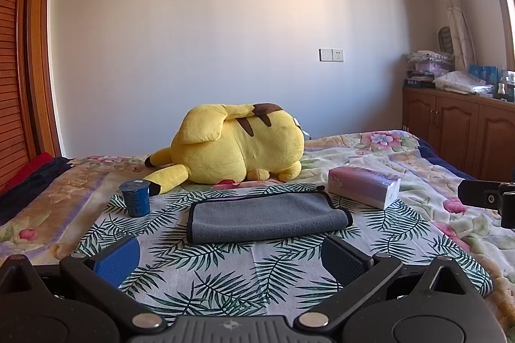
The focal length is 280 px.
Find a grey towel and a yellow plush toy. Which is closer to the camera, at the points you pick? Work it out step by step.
Grey towel: pixel (253, 218), depth ≈ 52.5 cm
Yellow plush toy: pixel (237, 143), depth ≈ 77.5 cm
Compare the depths: 52.5 < 77.5
Closer: grey towel
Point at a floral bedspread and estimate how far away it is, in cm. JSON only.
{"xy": [49, 228], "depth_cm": 51.4}
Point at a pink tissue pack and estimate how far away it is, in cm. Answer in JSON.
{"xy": [365, 186], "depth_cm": 55.3}
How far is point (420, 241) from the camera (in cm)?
40.2
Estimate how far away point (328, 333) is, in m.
0.056
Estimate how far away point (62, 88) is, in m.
1.639
